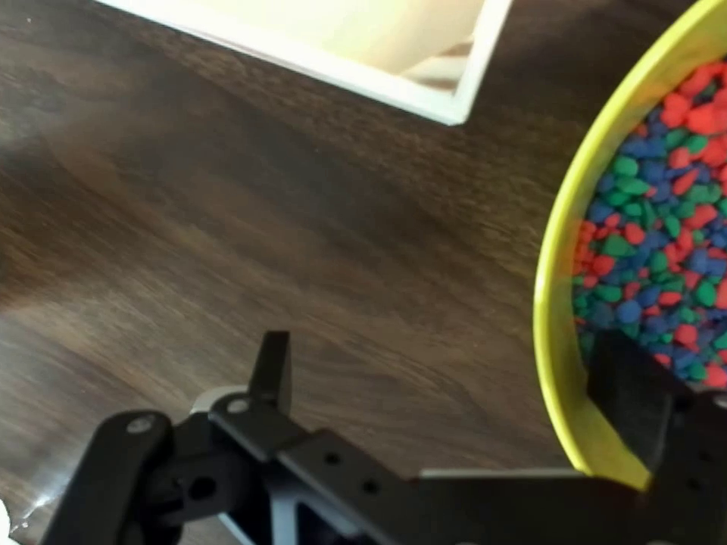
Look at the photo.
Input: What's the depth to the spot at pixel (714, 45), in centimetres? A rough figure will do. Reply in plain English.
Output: The spot at pixel (714, 45) appears at a camera distance of 16 cm.
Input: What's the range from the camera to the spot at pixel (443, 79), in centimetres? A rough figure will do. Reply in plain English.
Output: In camera coordinates, the spot at pixel (443, 79) has a depth of 13 cm.
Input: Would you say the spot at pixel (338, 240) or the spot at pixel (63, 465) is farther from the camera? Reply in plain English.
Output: Comparing how far the spot at pixel (338, 240) and the spot at pixel (63, 465) are from the camera, the farther is the spot at pixel (63, 465).
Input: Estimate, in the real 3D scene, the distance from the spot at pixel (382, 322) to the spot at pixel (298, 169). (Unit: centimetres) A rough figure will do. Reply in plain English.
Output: The distance from the spot at pixel (382, 322) to the spot at pixel (298, 169) is 6 cm.
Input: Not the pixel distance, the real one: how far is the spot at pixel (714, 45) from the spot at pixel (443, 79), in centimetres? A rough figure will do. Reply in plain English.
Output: The distance of the spot at pixel (714, 45) from the spot at pixel (443, 79) is about 9 cm.
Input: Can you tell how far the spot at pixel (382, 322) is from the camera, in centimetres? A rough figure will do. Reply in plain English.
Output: Judging by eye, the spot at pixel (382, 322) is 21 cm from the camera.
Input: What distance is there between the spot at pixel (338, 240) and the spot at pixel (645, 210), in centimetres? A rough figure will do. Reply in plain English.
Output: Between the spot at pixel (338, 240) and the spot at pixel (645, 210), the distance is 10 cm.
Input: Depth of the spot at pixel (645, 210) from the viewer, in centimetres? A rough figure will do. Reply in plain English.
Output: The camera is separated from the spot at pixel (645, 210) by 18 cm.
